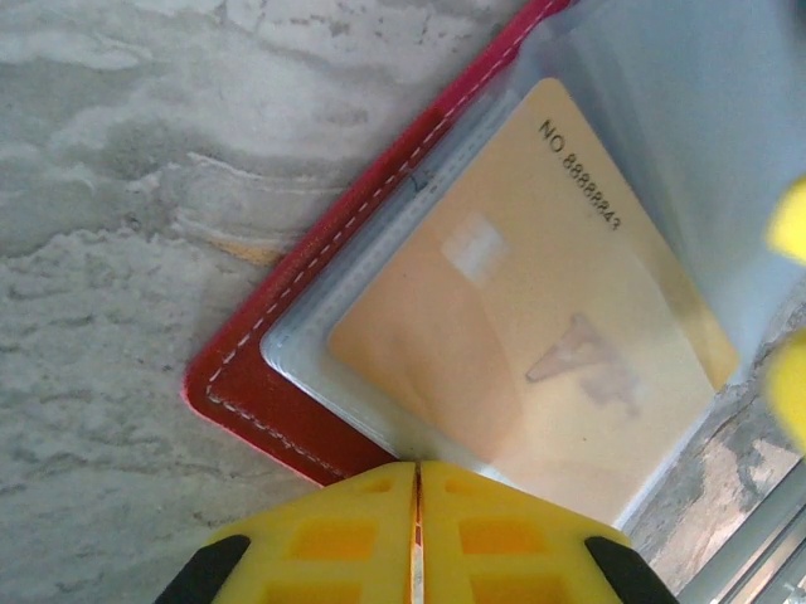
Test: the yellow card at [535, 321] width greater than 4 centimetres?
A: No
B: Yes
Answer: B
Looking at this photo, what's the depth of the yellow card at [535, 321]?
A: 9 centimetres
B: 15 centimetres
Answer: A
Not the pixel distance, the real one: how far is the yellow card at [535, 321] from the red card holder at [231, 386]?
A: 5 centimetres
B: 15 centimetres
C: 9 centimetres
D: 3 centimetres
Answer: A
